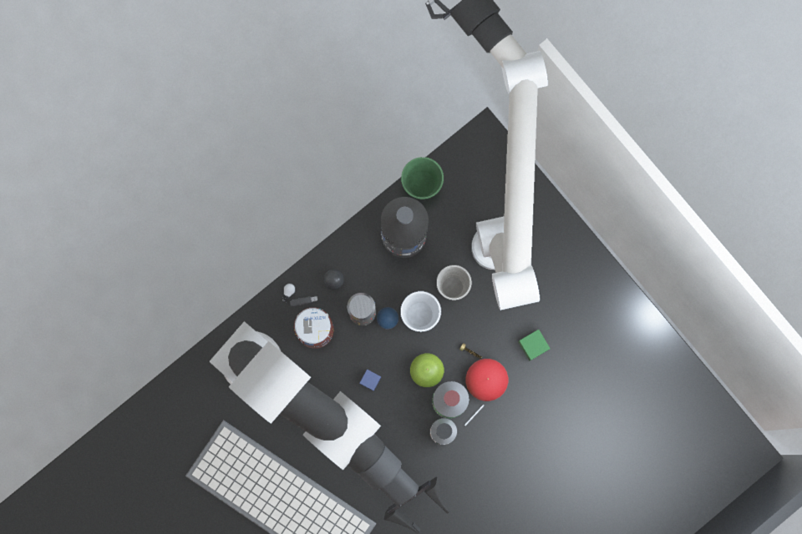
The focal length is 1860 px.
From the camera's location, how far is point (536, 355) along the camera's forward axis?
3.582 m

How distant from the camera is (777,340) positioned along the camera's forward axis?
140.02 inches

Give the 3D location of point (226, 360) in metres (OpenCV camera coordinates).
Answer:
(-0.319, 0.172, 3.397)

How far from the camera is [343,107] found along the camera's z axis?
442.1cm

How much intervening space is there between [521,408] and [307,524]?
0.473 m

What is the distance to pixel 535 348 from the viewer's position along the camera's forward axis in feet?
11.759

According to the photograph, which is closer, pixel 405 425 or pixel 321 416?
pixel 321 416

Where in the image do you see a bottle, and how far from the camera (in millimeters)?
[450, 400], 3448 millimeters

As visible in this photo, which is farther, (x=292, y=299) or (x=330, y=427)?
(x=292, y=299)

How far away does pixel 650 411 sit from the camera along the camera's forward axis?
3615mm

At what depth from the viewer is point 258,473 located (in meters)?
3.587

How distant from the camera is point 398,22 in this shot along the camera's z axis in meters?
4.443

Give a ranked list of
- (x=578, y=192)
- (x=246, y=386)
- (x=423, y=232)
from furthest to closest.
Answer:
(x=578, y=192) > (x=423, y=232) > (x=246, y=386)

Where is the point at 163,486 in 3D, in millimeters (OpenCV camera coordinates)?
(-461, 425, 3597)

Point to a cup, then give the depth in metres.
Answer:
(422, 178), 3.658 metres

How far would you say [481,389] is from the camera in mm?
3549

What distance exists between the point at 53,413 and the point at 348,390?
102.0cm

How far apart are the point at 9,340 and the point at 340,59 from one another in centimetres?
102.7

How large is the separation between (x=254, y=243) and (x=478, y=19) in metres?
1.165
